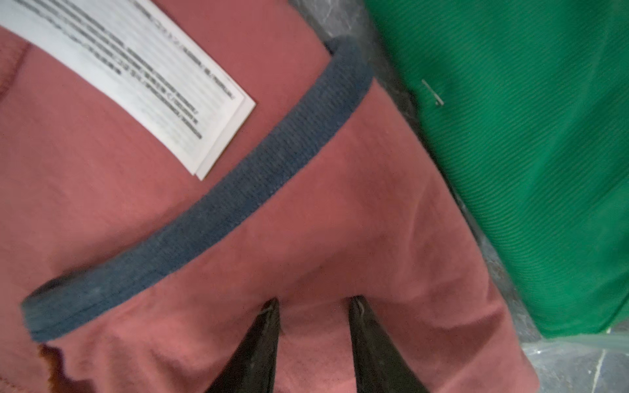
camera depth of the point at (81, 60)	0.068 m.
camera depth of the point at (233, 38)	0.071 m.
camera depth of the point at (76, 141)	0.073 m.
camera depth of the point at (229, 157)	0.077 m.
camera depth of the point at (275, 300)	0.093 m.
